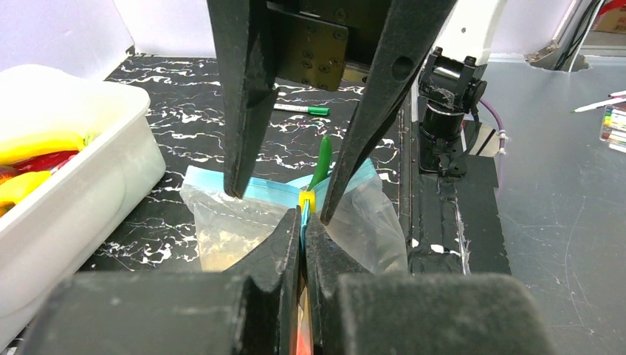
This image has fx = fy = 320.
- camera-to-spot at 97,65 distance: 77.2 cm.
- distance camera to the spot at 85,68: 73.9 cm.
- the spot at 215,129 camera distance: 60.7 cm.
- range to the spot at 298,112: 62.4 cm.
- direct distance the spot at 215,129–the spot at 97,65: 42.0 cm.
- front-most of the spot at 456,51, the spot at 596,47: The spot at 456,51.
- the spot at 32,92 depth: 53.4 cm.
